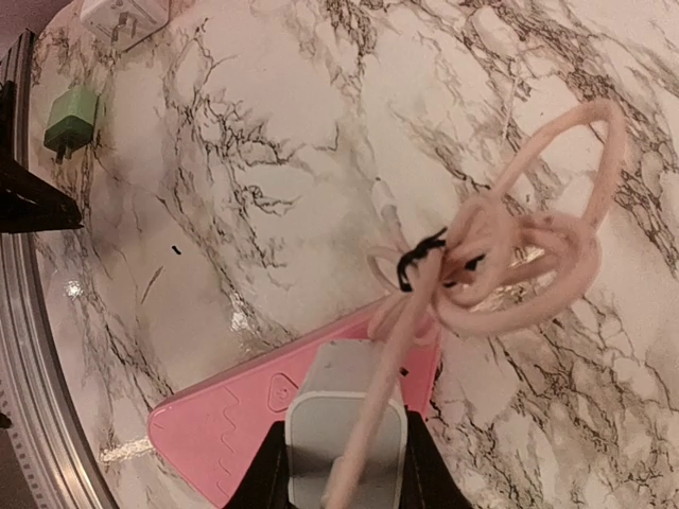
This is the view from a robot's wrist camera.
Calculate the distance from the spot at pixel x=648, y=304 to the spot at pixel x=72, y=432.
[A] 21 cm
[B] 38 cm
Answer: B
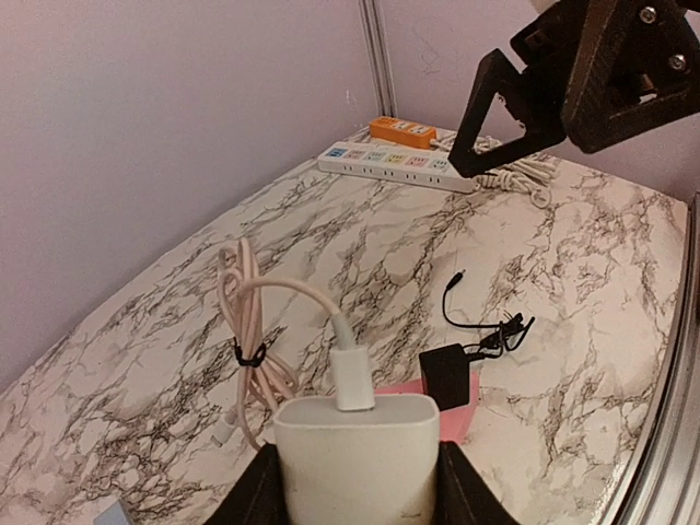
Calculate the distance from the spot at pixel x=642, y=231 to the spot at pixel x=91, y=224.
[A] 142 cm
[B] 85 cm
Answer: B
